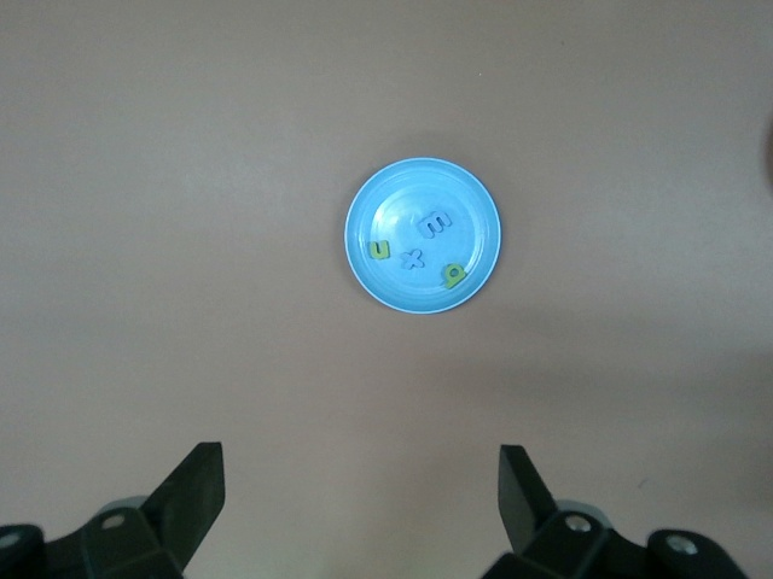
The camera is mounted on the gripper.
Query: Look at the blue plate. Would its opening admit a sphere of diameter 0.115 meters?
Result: Yes.
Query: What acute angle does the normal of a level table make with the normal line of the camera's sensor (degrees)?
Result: 7 deg.
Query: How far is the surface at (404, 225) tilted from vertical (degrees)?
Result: 88 deg.
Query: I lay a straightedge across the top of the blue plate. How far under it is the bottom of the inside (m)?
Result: 0.015 meters.
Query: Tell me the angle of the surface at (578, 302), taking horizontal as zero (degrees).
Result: 0 deg.
